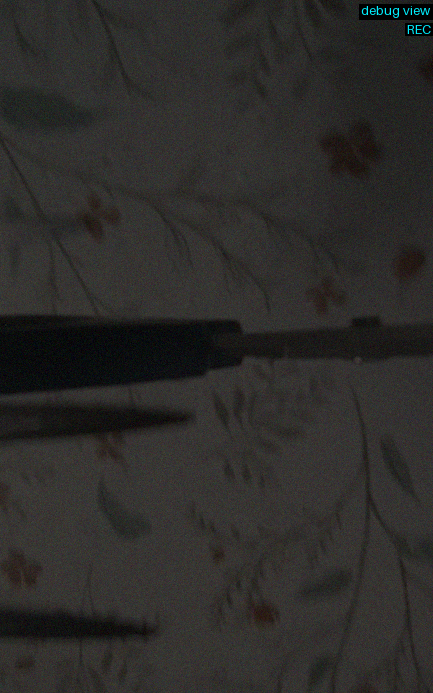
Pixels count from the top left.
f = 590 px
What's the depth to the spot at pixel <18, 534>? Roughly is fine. 0.23 metres
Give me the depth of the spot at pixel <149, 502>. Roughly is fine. 0.22 metres
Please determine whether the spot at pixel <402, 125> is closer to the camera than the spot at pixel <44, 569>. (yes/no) Yes
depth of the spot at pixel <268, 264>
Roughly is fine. 0.20 metres
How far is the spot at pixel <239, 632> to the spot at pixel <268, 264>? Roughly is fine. 0.15 metres
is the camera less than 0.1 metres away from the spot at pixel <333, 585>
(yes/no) No
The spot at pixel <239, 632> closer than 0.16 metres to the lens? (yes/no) No
